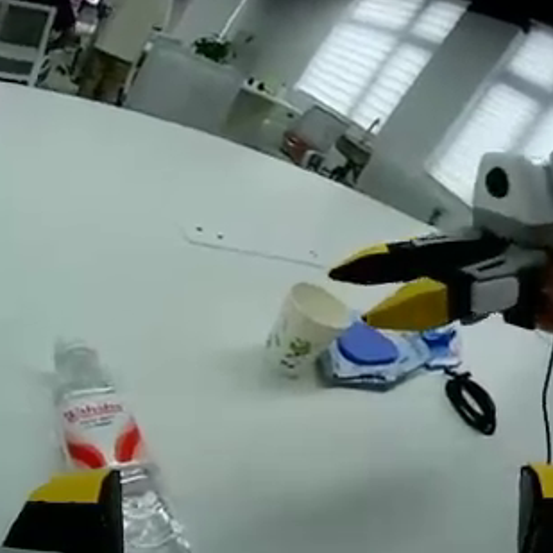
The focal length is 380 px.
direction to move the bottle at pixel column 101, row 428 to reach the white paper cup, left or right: right
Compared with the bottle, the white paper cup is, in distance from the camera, farther.
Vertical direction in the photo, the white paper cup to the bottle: down.
